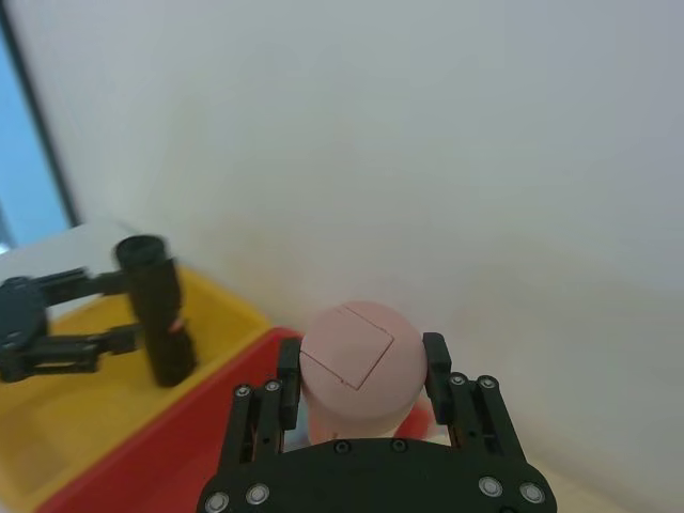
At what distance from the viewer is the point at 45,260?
1.921 ft

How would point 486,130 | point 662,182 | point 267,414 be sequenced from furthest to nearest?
point 486,130 > point 662,182 > point 267,414

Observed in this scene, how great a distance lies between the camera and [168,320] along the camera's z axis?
35.2 centimetres

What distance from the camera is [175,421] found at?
1.056ft

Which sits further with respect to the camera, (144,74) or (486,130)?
(144,74)

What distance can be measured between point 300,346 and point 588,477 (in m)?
0.302

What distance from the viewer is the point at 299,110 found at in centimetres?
38.0

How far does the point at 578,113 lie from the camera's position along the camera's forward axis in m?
0.237

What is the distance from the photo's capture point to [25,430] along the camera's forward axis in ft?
1.273

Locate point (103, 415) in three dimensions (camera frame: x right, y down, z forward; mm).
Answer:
(-232, 153, 401)

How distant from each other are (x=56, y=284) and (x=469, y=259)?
1.054ft

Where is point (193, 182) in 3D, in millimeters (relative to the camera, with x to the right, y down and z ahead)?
(-194, -96, 542)

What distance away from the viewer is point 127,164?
637 mm

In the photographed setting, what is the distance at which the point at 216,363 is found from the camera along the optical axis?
362 millimetres

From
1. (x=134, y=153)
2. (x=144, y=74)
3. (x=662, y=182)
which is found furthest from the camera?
(x=134, y=153)

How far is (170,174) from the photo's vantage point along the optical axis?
0.570 m

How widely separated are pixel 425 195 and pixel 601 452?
249 mm

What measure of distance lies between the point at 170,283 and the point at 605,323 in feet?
1.057

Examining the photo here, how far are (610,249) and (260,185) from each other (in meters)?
0.338

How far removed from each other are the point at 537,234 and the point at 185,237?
0.509 metres

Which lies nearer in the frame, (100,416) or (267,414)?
(267,414)

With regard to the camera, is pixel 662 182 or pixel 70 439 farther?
pixel 70 439

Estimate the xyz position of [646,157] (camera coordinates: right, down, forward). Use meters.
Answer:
(0.163, -0.053, 0.224)
